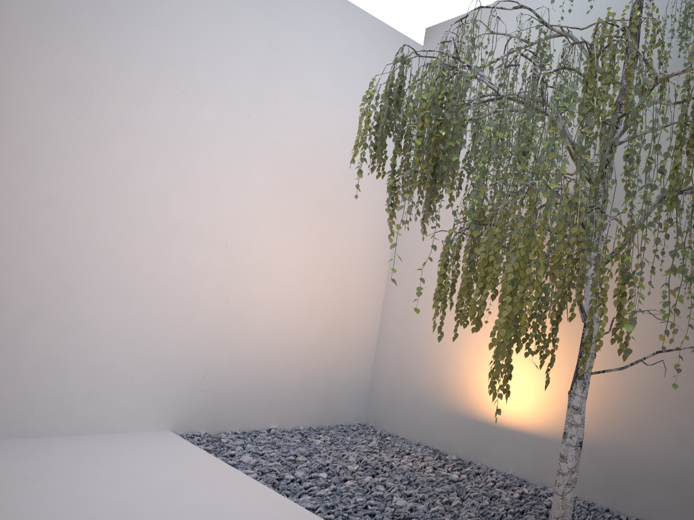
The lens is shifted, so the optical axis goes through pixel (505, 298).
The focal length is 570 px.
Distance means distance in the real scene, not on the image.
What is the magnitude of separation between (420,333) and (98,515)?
2.46 metres

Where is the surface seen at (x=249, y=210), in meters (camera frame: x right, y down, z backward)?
(-1.76, -0.59, -3.86)

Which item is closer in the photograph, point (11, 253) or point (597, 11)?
point (11, 253)

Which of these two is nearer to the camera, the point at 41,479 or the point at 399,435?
the point at 41,479

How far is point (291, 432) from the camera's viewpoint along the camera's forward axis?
13.4ft

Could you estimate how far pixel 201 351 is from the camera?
3.70 m

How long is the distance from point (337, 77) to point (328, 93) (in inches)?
5.9

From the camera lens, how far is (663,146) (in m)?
3.27

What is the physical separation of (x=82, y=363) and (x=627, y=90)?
3244 mm

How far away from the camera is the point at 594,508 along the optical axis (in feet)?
10.3

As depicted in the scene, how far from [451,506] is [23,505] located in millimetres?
1755

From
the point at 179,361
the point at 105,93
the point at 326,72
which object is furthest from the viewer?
the point at 326,72

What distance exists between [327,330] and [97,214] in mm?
1666

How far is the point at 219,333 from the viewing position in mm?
3776

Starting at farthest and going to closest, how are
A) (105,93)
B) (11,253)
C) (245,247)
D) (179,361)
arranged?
(245,247)
(179,361)
(105,93)
(11,253)

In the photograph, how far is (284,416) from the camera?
4.17 metres

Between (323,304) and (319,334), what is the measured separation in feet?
0.75

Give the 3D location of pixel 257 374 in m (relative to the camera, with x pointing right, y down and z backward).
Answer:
(-1.74, 0.53, -3.99)

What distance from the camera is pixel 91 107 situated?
316 centimetres

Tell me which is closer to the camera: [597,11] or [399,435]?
[597,11]

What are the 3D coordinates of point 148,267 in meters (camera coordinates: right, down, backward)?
(-2.17, -0.18, -3.43)

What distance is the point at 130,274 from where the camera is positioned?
336 centimetres

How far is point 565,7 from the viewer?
3.89 meters
